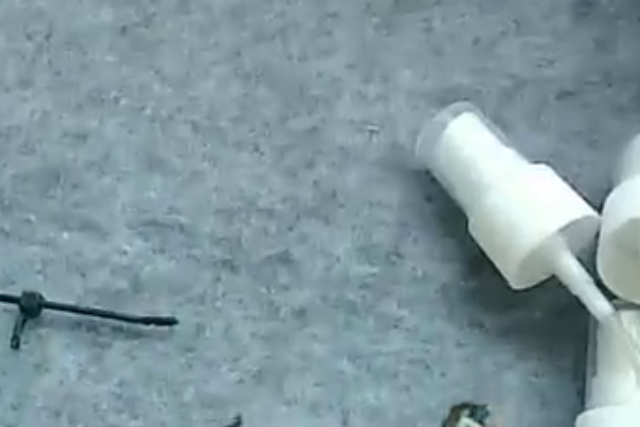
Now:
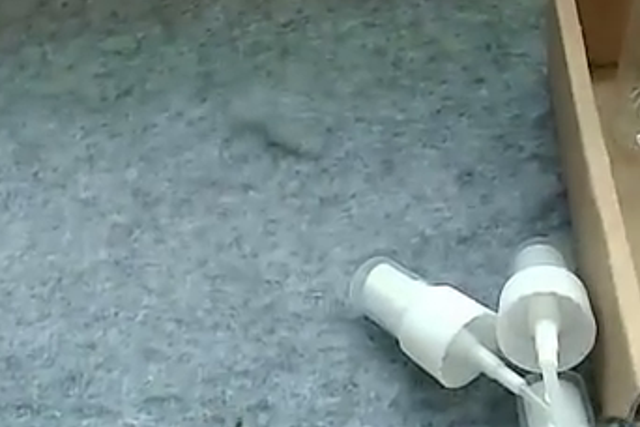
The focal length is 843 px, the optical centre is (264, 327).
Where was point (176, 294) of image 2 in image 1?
[196, 90]
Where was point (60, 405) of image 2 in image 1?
[37, 207]
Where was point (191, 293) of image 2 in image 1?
[216, 92]
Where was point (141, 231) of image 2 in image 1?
out of view
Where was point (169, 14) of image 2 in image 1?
out of view
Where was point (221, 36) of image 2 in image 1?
out of view
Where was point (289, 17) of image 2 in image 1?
out of view
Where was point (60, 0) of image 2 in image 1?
out of view
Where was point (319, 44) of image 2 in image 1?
out of view
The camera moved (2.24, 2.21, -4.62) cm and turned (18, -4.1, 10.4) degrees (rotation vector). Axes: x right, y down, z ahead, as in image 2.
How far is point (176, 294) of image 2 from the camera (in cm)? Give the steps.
In image 1: (196, 90)
Lens distortion: small
With the camera's turn undone = (196, 90) rotated by (-18, 4.1, -10.4) degrees = (241, 370)
Disparity in y = 370 - 294 = 76 px
Pixels from centre = 370 - 327 = 43 px
Depth = (focal length × move down - pixels from centre × move ahead) / disparity = (843 × 2.21 - 43 × (-4.62)) / 76 = (1863.03 - (-198.66)) / 76 = 2061.69 / 76 = 27.1 cm
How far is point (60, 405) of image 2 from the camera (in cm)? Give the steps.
In image 1: (37, 207)
Lens distortion: small
With the camera's turn undone = (37, 207) rotated by (-18, 4.1, -10.4) degrees = (105, 510)
Disparity in y = 510 - 405 = 105 px
Pixels from centre = 510 - 327 = 183 px
Depth = (focal length × move down - pixels from centre × move ahead) / disparity = (843 × 2.21 - 183 × (-4.62)) / 105 = (1863.03 - (-845.46)) / 105 = 2708.49 / 105 = 25.8 cm
